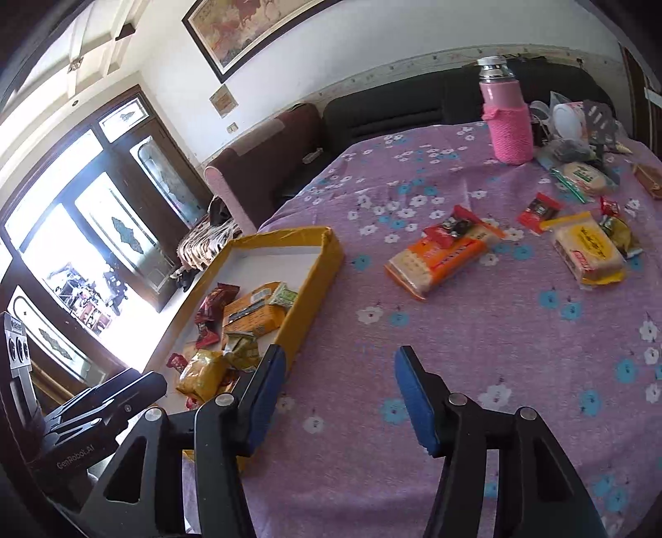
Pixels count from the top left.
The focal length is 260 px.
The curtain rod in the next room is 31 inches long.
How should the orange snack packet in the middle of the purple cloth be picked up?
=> Grip it gently around the middle so the contents don't get crushed.
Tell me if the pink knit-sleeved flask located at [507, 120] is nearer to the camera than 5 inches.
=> no
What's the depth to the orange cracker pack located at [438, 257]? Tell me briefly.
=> 9.5 inches from the camera.
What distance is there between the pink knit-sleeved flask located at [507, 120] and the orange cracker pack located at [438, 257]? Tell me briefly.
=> approx 10.8 inches
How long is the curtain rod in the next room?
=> The curtain rod in the next room is 31 inches long.
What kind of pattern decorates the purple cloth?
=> white and blue flowers
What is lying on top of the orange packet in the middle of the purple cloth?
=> a small dark red packet
